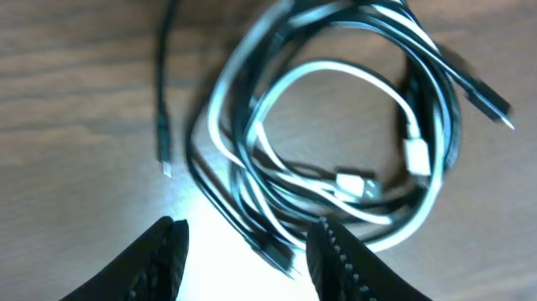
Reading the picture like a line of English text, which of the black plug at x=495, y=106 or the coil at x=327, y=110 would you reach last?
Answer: the black plug
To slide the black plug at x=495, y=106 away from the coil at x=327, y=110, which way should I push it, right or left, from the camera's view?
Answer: right
